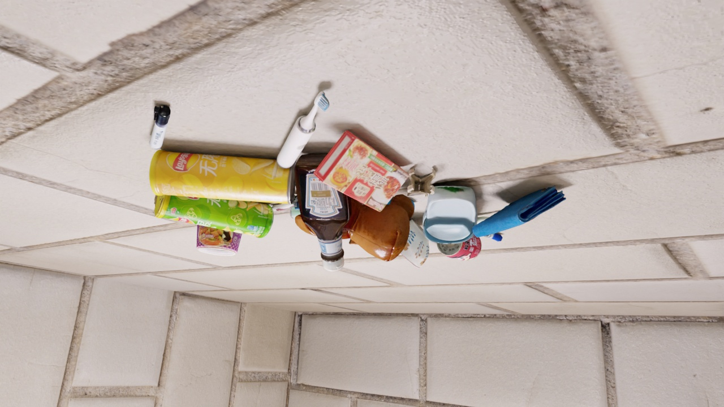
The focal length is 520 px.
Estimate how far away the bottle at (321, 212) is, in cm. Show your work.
Opposite edges: (319, 154), (329, 271)
Actual span parallel to the image plane ≈ 18.1 cm
Span in the image = sqrt((329 - 319)^2 + (271 - 154)^2) = 117 px
Depth = focal length * actual span / span in the image = 520 * 18.1 / 117 = 80.4 cm
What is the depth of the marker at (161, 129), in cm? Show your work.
Opposite edges: (163, 104), (157, 149)
Actual span parallel to the image plane ≈ 6.3 cm
Span in the image = sqrt((163 - 157)^2 + (149 - 104)^2) = 45 px
Depth = focal length * actual span / span in the image = 520 * 6.3 / 45 = 72.8 cm
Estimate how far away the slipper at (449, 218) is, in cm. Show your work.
Opposite edges: (449, 185), (449, 243)
Actual span parallel to the image plane ≈ 10.5 cm
Span in the image = 243 - 185 = 58 px
Depth = focal length * actual span / span in the image = 520 * 10.5 / 58 = 94.1 cm
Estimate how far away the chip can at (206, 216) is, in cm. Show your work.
Opposite edges: (154, 207), (272, 221)
Actual span parallel to the image plane ≈ 22.9 cm
Span in the image = sqrt((272 - 154)^2 + (221 - 207)^2) = 119 px
Depth = focal length * actual span / span in the image = 520 * 22.9 / 119 = 100.1 cm
